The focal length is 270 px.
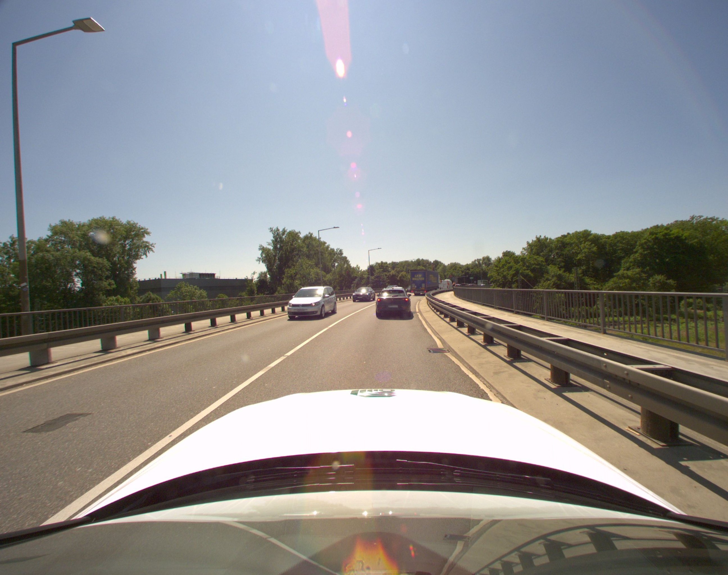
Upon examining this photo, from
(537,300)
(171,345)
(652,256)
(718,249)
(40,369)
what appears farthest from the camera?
(718,249)

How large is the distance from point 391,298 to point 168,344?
840cm

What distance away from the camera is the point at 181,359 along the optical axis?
595cm

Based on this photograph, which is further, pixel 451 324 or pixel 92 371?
pixel 451 324

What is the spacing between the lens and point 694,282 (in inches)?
2626

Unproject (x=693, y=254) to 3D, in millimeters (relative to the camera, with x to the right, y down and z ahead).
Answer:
(80382, -7611, 67465)

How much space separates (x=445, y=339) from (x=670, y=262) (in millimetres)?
92423

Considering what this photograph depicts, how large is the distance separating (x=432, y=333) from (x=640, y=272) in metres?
76.3

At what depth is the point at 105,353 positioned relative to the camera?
6.46 metres

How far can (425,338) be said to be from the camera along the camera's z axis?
25.8 ft

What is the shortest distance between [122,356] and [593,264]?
100 meters

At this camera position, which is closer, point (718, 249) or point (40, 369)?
point (40, 369)

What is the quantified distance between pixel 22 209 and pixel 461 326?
13088mm

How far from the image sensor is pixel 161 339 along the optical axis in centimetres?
808

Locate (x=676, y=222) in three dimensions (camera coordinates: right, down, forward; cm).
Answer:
(8581, -1738, 7605)

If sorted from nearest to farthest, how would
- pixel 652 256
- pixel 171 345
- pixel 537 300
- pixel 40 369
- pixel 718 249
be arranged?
pixel 40 369
pixel 171 345
pixel 537 300
pixel 652 256
pixel 718 249

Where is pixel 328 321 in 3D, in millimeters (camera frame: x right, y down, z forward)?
(-1827, 1575, 12365)

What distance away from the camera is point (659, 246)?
224 ft

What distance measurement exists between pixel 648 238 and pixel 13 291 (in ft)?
516

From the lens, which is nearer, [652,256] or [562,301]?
[562,301]

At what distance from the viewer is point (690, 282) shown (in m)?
67.0

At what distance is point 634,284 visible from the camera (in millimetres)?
60470

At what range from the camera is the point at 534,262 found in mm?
78999
